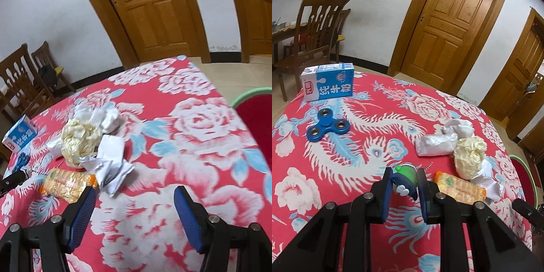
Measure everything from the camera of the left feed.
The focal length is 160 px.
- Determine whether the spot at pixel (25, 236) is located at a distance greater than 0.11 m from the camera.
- No
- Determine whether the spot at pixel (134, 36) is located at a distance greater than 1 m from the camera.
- Yes
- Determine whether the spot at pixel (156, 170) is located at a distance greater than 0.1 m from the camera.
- Yes
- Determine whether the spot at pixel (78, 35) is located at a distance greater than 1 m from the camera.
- Yes
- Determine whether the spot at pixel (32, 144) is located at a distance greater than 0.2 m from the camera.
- Yes
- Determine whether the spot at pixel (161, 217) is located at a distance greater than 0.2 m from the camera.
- No
